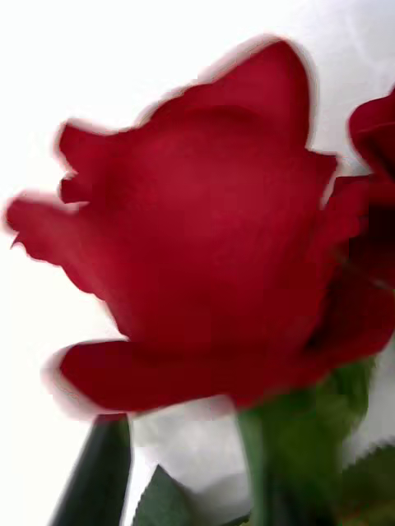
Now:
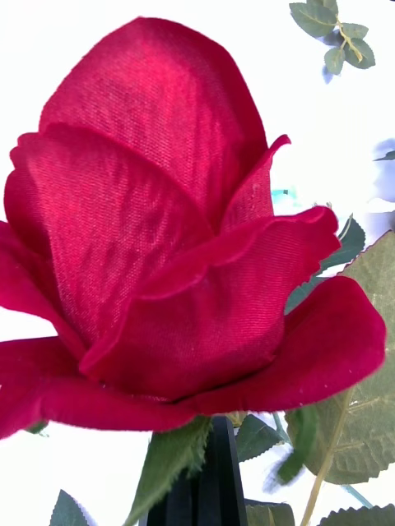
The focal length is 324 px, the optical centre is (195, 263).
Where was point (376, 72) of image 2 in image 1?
out of view
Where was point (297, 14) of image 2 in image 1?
out of view
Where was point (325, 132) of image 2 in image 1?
out of view
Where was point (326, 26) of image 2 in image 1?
out of view
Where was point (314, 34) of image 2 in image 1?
out of view
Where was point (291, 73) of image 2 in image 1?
out of view
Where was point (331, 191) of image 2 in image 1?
out of view
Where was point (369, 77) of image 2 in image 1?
out of view
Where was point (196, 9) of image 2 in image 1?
out of view
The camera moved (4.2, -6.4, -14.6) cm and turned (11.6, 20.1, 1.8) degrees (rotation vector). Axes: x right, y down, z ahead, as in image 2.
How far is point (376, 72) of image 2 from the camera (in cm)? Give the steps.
Match in image 1: out of view, so can't triangulate
Estimated depth ≈ 39.6 cm
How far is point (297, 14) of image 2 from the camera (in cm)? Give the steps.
Match in image 1: out of view, so can't triangulate
Estimated depth ≈ 38.3 cm
